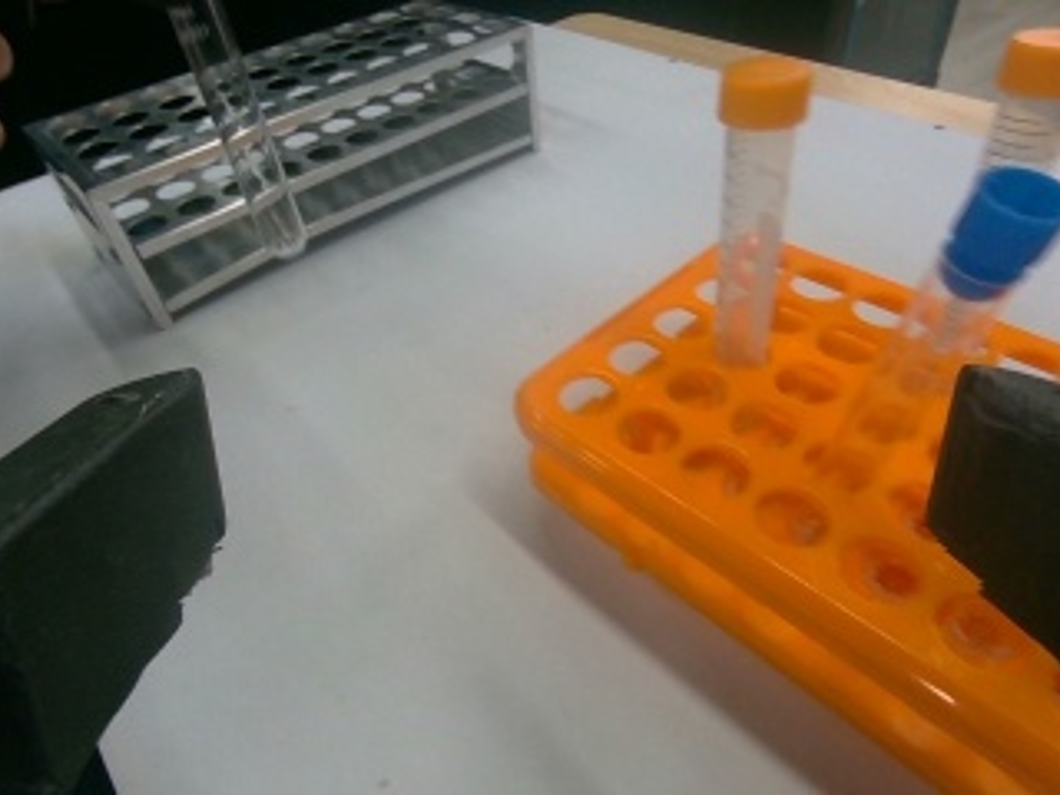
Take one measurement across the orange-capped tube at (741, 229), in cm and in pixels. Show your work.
Actual span ≈ 8.3 cm
Edges: (720, 358), (770, 58)
Span in pixels = √((770 − 720)² + (358 − 58)²) = 304 px
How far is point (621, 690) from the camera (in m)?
0.20
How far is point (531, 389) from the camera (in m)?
0.22
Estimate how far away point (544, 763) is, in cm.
18.6
